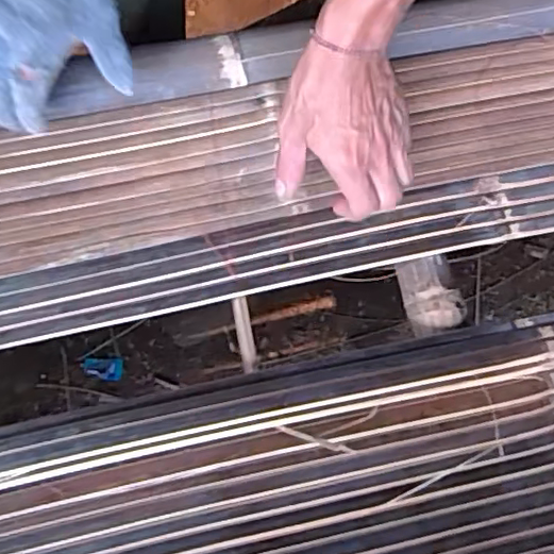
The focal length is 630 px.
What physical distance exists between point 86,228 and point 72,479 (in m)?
0.203

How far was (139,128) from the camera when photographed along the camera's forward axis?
572mm

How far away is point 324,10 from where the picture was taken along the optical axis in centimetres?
39.4

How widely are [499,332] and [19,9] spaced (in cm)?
43.0

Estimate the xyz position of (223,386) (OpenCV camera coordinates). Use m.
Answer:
(-0.040, 0.084, 0.488)

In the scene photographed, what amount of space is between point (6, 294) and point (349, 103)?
12.40 inches

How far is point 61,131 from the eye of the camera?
22.53 inches

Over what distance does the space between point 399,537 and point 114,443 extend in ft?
0.710

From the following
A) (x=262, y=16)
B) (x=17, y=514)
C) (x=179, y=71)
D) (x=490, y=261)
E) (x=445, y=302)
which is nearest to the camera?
(x=17, y=514)

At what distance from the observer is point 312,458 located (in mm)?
470

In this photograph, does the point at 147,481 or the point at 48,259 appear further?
the point at 48,259

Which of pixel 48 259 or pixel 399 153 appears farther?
pixel 48 259

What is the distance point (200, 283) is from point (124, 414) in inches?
4.59

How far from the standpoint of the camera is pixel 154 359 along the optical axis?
841 mm

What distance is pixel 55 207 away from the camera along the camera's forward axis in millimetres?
549

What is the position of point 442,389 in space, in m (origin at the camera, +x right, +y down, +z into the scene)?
(0.126, 0.086, 0.477)

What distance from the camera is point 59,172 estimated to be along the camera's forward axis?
0.561 m

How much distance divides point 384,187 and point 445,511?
0.784 ft

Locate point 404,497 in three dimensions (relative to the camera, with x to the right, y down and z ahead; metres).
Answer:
(0.093, 0.160, 0.458)

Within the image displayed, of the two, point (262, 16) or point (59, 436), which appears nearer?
point (59, 436)

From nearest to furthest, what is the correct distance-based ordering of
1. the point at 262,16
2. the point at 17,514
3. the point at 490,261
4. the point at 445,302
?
the point at 17,514 < the point at 445,302 < the point at 490,261 < the point at 262,16

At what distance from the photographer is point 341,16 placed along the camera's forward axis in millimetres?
388

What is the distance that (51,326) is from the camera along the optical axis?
0.514m
